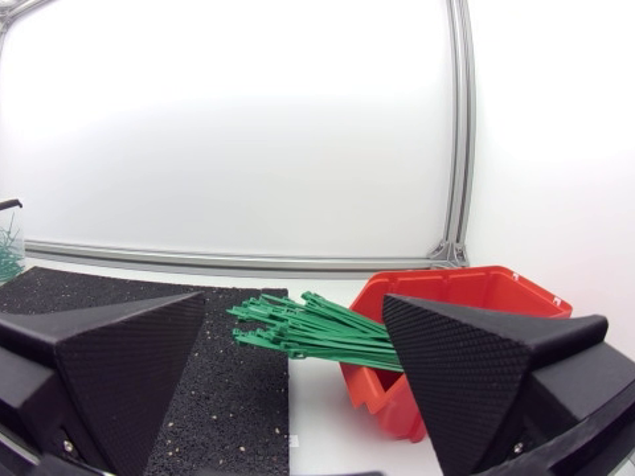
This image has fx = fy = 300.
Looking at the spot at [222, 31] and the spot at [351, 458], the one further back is the spot at [222, 31].
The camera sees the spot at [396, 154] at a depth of 0.607 m.
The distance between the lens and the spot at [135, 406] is 0.056 m.
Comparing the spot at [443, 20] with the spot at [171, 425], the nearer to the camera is the spot at [171, 425].
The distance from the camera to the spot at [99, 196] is 0.565 m.
